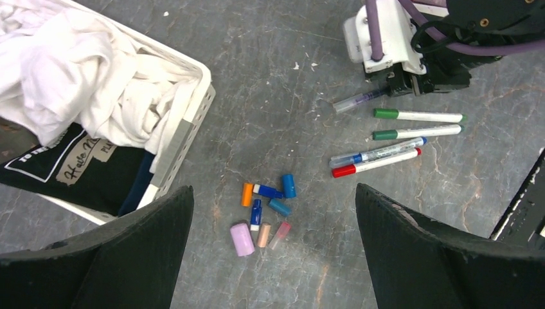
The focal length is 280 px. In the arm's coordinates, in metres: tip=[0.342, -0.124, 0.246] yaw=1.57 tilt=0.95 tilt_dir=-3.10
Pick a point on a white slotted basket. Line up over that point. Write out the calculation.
White slotted basket: at (193, 109)
Spot straight below the gripper: (284, 180)
Gap right in the picture ≈ -0.099 m
Gap up in the picture ≈ 0.080 m
Picture right, in the arm's axes = (cos(yaw), sin(yaw)) = (cos(1.57), sin(1.57)) = (0.001, 1.000)
Picture up, in the arm's axes = (-sin(yaw), cos(yaw)) = (-1.000, 0.001)
Move = gap right × picture right + gap up × picture up = -0.099 × (0.001, 1.000) + 0.080 × (-1.000, 0.001) = (-0.080, -0.099) m
Target = tip + move = (0.342, -0.124) + (-0.080, -0.099) = (0.262, -0.223) m
Length of the move = √((-0.080)² + (-0.099)²) = 0.127 m
Lined up to begin with (within 0.02 m)? 0.127 ≥ 0.02, so no
